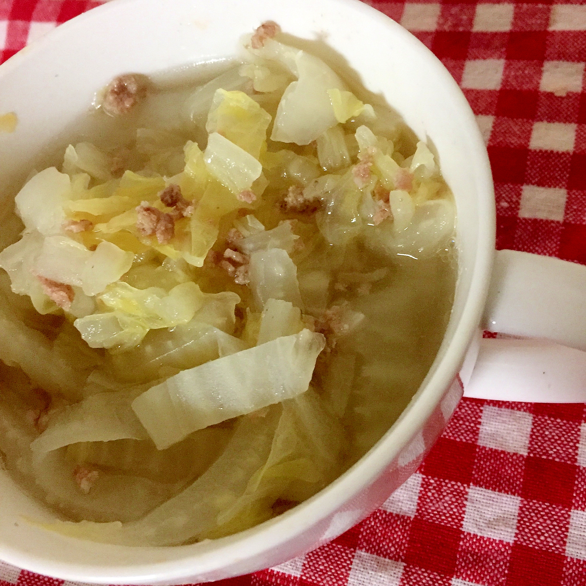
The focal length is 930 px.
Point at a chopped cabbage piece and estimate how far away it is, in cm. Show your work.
Position in the image: (193, 497)
Endpoints: (72, 536), (277, 422)
Size in the image = √((277 - 72)² + (536 - 422)²) = 235 px
True size ≈ 4.8 cm
Distance = focal length × true size / size in the image = 930 × 4.8 / 235 = 19.0 cm
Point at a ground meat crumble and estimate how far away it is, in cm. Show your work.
Position in the image: (124, 93)
Endpoints: (104, 110), (144, 76)
Size in the image = √((144 - 104)² + (110 - 76)²) = 52 px
True size ≈ 1.4 cm
Distance = focal length × true size / size in the image = 930 × 1.4 / 52 = 25.0 cm
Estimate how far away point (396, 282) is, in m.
0.218
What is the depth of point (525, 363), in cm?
20.2
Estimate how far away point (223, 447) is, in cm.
20.1
